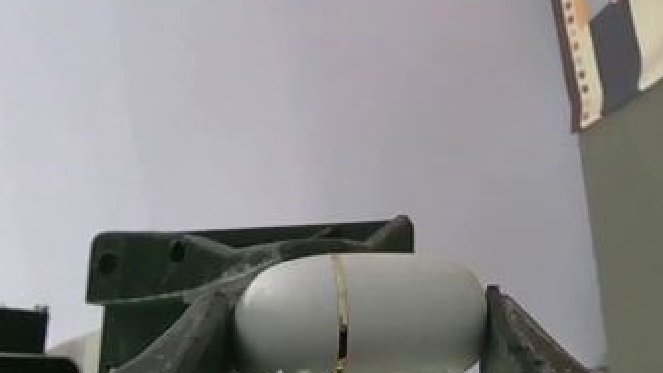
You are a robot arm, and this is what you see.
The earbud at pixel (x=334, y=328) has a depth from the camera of 5.3 inches.
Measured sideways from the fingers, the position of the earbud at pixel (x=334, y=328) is 0.2 inches to the left.
